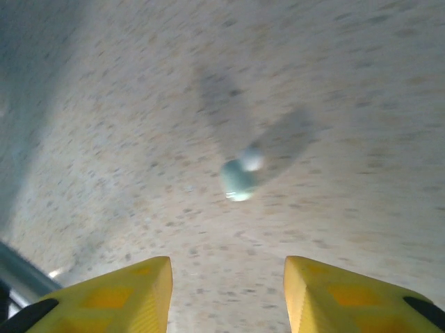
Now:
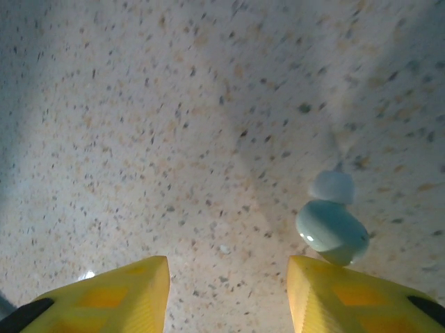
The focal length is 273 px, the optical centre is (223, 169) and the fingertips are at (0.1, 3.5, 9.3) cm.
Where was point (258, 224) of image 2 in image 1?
[211, 168]
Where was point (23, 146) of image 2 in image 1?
[47, 129]
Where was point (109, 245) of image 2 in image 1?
[109, 198]
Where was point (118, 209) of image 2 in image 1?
[117, 169]
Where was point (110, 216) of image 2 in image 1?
[111, 175]
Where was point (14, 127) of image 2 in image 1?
[41, 114]
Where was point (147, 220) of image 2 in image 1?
[137, 175]
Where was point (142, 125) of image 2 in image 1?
[136, 108]
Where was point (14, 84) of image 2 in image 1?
[43, 83]
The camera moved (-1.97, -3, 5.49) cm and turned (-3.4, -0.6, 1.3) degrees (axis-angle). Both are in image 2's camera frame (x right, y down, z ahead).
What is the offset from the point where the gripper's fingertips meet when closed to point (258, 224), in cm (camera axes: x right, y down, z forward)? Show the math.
Same point in image 1: (211, 168)
Lens distortion: small
With the camera's turn undone = (211, 168) rotated by (3.4, 0.6, -1.3) degrees = (214, 152)
Parallax in y = 152 - 224 = -72 px
Pixels from centre = 152 - 169 = -17 px
Depth = (focal length × move down - pixels from centre × move ahead) / parallax = (273 × (-3) - (-17) × 5.49) / (-72) = (-819 - (-93.33)) / (-72) = -725.67 / (-72) = 10.1 cm
Right of the camera = (x - centre x) × depth / focal length = (258 - 223) × 10.1 / 273 = 1.3 cm
Down from the camera = (y - centre y) × depth / focal length = (224 - 169) × 10.1 / 273 = 2.0 cm
Offset = (right, down, depth) - fingertips = (1.3, 2.0, 10.1) - (0.1, 3.5, 9.3) = (1.2, -1.5, 0.8) cm
Between the fingers? maybe
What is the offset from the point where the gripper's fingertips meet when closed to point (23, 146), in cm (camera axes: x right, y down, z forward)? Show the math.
Same point in image 1: (47, 129)
Lens distortion: small
With the camera's turn undone = (47, 129) rotated by (3.4, 0.6, -1.3) degrees = (48, 117)
Parallax in y = 117 - 146 = -29 px
Pixels from centre = 117 - 169 = -52 px
Depth = (focal length × move down - pixels from centre × move ahead) / parallax = (273 × (-3) - (-52) × 5.49) / (-29) = (-819 - (-285.48)) / (-29) = -533.52 / (-29) = 18.4 cm
Right of the camera ≈ -13.7 cm
Down from the camera ≈ -1.5 cm
Offset = (right, down, depth) - fingertips = (-13.7, -1.5, 18.4) - (0.1, 3.5, 9.3) = (-13.8, -5.0, 9.1) cm
Between the fingers? no
